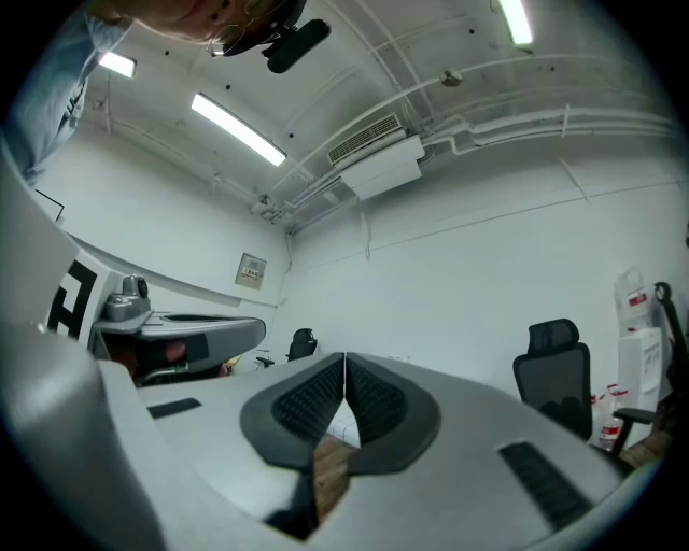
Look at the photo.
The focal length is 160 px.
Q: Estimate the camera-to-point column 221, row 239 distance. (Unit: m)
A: around 1.85 m
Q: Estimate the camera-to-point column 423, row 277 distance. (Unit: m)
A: around 1.13 m
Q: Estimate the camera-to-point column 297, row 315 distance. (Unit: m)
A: around 1.91 m
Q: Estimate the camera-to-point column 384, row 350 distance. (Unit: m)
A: around 1.13 m
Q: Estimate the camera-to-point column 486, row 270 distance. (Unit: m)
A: around 0.87 m
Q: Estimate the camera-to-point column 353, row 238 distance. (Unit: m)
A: around 1.74 m
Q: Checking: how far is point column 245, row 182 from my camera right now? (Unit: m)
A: around 1.83 m
